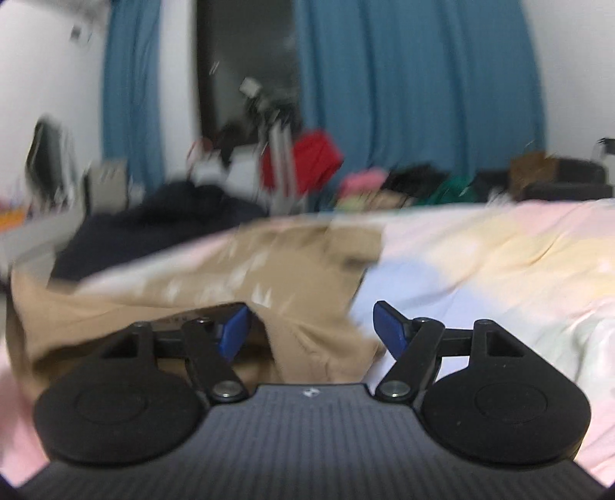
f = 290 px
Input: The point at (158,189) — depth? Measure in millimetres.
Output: 515 mm.
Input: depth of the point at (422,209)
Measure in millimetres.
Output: 1185 mm.
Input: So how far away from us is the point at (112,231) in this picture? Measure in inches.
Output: 18.2 in.
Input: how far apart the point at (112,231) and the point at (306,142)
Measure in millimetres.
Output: 944 mm.
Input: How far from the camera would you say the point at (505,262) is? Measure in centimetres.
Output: 35.7 cm.
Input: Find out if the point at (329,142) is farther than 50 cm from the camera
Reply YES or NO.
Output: YES.
